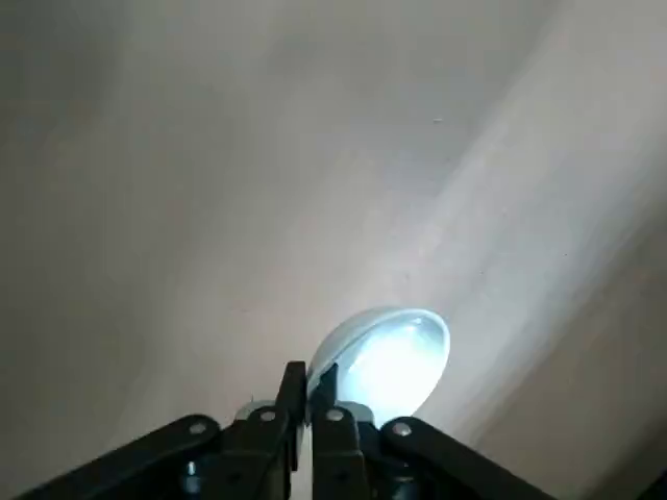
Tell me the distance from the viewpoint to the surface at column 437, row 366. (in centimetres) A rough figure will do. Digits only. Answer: 16
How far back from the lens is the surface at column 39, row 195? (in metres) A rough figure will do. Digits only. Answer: 0.24
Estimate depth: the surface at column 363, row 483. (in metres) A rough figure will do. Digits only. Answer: 0.08
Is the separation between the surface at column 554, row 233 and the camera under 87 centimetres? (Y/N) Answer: Y
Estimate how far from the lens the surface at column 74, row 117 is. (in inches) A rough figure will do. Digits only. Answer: 9
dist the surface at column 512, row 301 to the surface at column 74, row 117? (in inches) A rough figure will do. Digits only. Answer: 17
